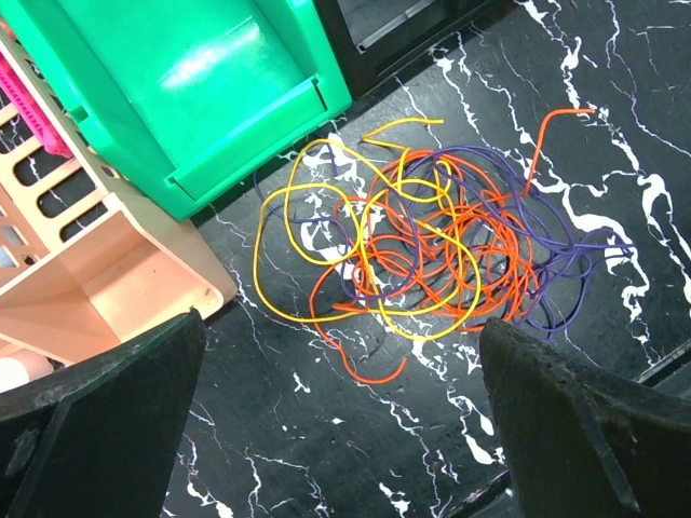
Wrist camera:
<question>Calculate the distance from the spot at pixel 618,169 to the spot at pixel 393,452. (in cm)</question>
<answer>23.6 cm</answer>
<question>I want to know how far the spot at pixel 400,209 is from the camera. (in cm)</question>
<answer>29.8 cm</answer>
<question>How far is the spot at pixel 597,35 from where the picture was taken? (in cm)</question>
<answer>29.4 cm</answer>
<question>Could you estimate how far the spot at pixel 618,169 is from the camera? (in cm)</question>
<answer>30.1 cm</answer>
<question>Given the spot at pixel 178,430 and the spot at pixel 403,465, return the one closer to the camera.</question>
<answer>the spot at pixel 178,430</answer>
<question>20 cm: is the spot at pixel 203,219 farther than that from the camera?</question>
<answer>yes</answer>
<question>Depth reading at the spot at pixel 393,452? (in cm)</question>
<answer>30.9 cm</answer>
